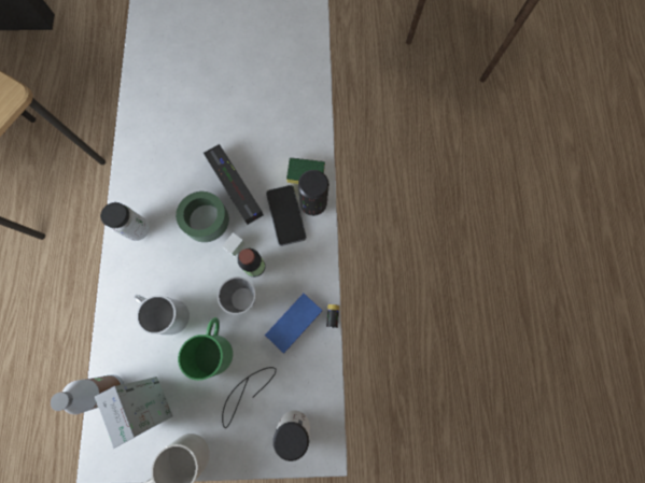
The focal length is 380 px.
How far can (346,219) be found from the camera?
5.113 feet

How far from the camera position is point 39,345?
4.608 feet

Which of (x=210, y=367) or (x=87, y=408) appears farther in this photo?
(x=210, y=367)

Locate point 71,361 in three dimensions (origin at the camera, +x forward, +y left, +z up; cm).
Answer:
(139.3, 93.0, -44.7)

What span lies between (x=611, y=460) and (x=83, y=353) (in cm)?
195.7

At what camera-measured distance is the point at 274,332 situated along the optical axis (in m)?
0.821

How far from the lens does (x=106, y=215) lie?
0.782 meters

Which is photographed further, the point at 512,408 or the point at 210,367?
the point at 512,408

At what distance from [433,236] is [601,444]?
0.954m

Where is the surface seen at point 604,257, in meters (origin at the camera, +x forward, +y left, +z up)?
(1.546, -1.139, -0.065)

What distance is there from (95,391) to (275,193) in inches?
21.48

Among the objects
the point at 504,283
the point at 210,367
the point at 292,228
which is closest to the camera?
the point at 210,367

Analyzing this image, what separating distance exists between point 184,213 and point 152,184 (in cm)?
13.8

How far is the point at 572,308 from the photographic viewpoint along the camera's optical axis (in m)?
1.491

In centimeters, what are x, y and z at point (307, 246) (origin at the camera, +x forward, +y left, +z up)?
(89.2, 3.6, -1.3)

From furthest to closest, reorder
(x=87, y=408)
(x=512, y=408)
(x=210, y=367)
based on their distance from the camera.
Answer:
(x=512, y=408)
(x=210, y=367)
(x=87, y=408)

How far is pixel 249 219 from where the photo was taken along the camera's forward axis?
2.882 ft

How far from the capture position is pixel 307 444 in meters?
0.676

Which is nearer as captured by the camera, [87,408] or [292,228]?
[87,408]

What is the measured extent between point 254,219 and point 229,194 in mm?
82

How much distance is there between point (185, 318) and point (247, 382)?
19.1 centimetres

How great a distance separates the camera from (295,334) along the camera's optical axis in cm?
82.2

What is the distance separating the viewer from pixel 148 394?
0.734 metres
